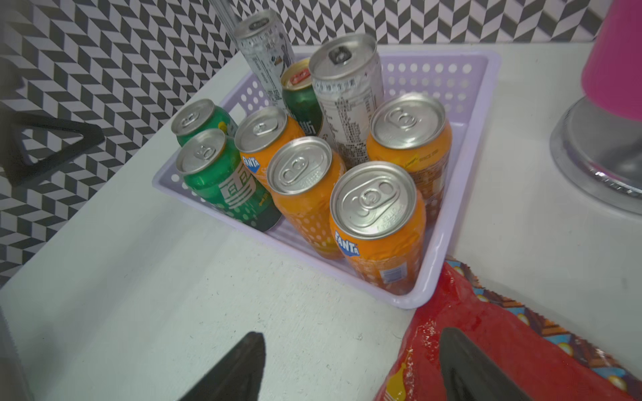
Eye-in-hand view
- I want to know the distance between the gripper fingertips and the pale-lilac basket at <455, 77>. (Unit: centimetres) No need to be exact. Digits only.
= 28
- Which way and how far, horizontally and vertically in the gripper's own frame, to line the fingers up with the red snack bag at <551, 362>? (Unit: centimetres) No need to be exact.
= 13 right, then 6 down
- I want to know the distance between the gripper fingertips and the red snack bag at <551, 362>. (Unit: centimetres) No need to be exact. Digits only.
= 15
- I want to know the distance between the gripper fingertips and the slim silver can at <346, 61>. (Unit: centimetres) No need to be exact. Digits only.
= 18
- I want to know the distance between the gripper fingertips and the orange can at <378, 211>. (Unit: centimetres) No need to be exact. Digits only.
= 7
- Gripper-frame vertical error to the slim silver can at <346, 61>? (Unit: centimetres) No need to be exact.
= 10 up
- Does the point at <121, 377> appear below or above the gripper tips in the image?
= below
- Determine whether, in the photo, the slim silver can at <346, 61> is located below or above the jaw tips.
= above
